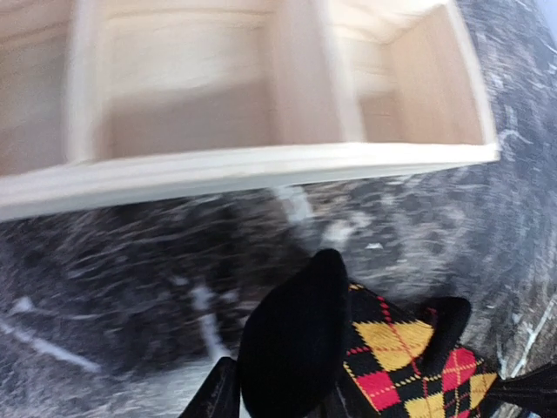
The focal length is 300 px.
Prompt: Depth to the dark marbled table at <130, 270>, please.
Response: 0.106 m

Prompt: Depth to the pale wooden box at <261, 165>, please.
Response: 0.068 m

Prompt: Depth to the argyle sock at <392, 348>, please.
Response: 0.133 m

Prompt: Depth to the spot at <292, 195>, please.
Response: 0.129 m

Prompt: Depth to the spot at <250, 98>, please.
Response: 0.122 m

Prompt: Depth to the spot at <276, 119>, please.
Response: 0.125 m

